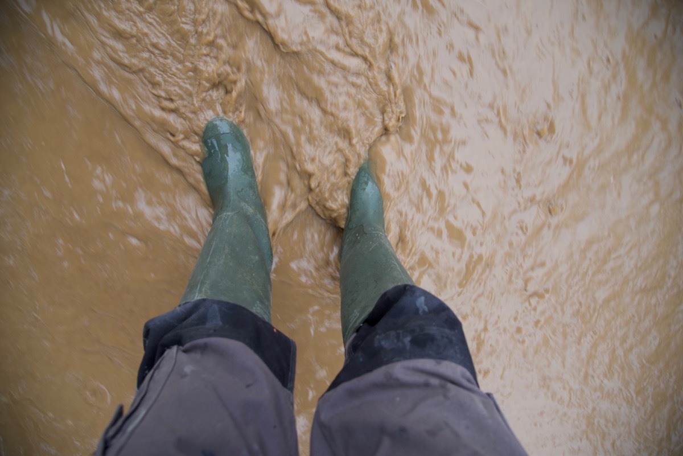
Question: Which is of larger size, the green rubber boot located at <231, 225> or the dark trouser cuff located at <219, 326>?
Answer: the green rubber boot

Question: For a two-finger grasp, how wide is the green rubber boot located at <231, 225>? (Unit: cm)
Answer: 10.5 centimeters

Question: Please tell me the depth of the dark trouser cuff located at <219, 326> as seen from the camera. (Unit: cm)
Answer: 69.1 centimeters

